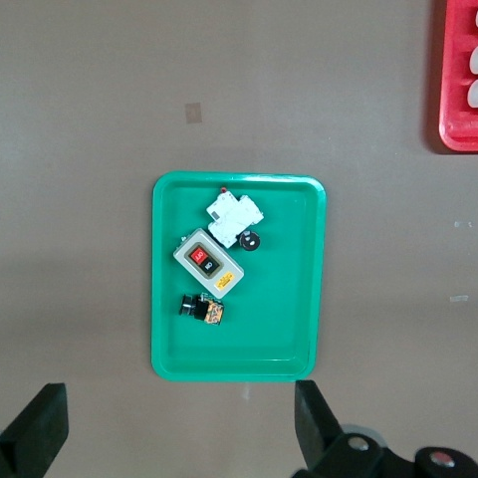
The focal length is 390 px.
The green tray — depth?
25.2 inches

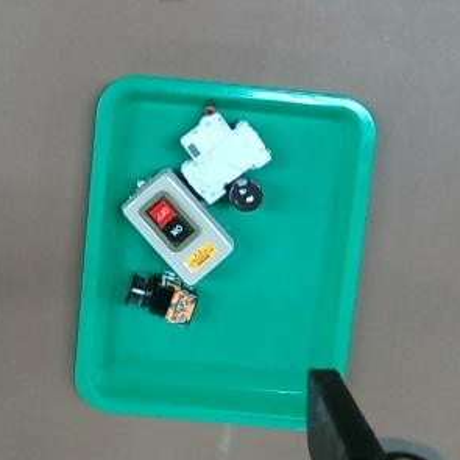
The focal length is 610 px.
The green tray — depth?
24.0 inches

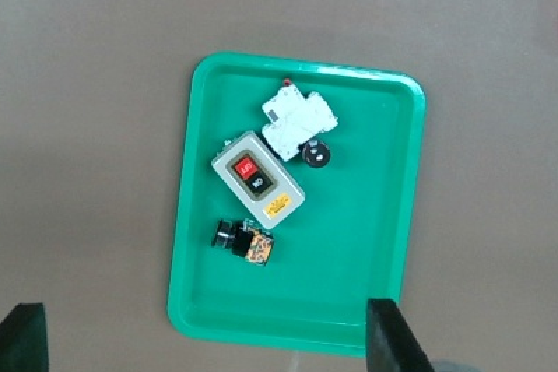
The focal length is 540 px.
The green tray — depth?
25.2 inches

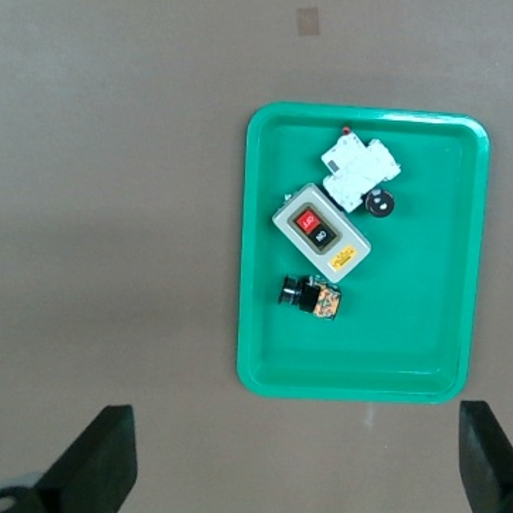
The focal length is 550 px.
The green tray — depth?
25.5 inches

